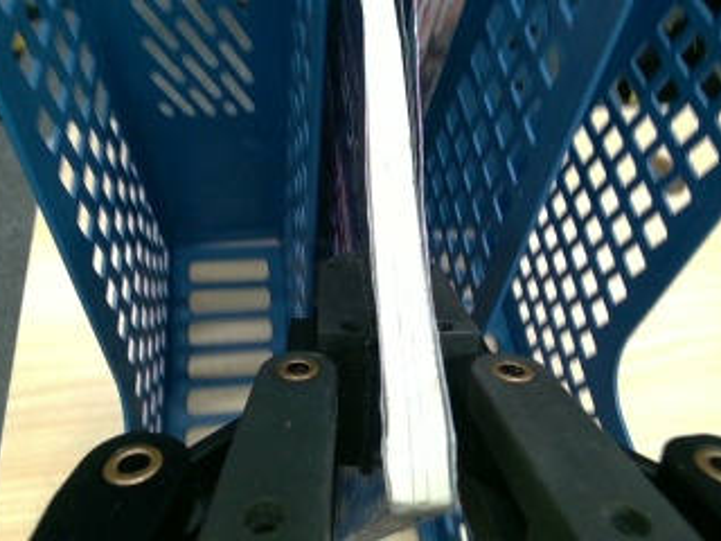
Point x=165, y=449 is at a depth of 61 millimetres.
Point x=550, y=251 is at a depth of 319 millimetres.
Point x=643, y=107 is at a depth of 240 millimetres.
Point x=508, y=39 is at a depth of 197 millimetres.
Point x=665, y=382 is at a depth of 378 millimetres.
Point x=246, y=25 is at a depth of 217 millimetres.
